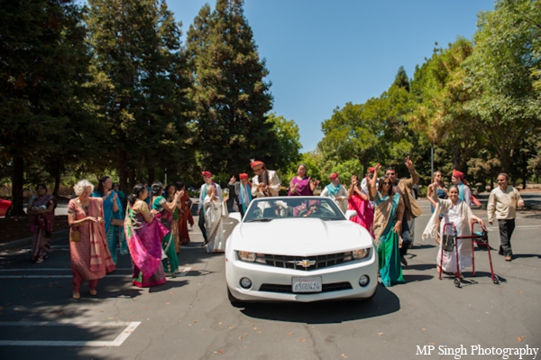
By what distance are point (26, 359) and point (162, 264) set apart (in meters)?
3.48

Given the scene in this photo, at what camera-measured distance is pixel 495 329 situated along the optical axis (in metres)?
4.42

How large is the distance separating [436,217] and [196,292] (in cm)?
441

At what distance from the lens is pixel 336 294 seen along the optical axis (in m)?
4.76

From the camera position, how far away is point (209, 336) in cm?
437

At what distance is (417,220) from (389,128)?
119ft

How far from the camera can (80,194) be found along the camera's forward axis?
5.98 meters

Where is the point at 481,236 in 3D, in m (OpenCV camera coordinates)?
(3.43, 0.92, 6.53)

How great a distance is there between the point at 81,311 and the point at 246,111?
3184 cm

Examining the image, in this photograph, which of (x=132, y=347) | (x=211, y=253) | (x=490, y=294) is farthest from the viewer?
(x=211, y=253)

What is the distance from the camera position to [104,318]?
507 centimetres

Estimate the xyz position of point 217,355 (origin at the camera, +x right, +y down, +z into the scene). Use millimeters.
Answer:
(-512, 1698, 3893)

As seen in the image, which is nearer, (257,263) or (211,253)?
(257,263)

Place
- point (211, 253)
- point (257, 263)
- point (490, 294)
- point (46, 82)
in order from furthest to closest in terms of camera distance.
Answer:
point (46, 82)
point (211, 253)
point (490, 294)
point (257, 263)

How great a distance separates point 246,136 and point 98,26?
1454cm

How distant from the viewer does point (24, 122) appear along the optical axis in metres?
12.1

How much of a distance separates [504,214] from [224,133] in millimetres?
28406

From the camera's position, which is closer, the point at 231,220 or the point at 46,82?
the point at 46,82

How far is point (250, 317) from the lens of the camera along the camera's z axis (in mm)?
4996

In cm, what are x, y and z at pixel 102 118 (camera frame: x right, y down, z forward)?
(-942, -344, 2247)

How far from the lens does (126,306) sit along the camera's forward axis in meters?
5.61

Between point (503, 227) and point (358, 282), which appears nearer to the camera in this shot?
point (358, 282)

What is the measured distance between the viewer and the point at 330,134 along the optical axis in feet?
172
